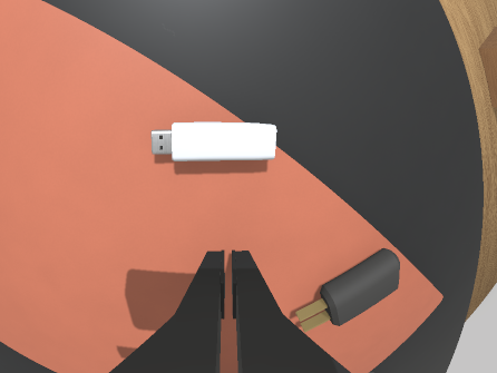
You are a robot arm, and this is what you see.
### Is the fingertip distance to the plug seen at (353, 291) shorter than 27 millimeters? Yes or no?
no

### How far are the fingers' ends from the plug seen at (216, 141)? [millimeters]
51 millimeters

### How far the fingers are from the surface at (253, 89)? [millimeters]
70 millimeters

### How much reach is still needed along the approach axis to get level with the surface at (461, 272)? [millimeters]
53 millimeters

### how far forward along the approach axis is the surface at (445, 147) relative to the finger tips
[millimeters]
26 millimeters

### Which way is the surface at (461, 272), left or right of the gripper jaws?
right

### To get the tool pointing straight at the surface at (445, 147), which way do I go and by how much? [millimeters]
right 133 millimeters / up 52 millimeters

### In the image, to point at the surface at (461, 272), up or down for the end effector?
down

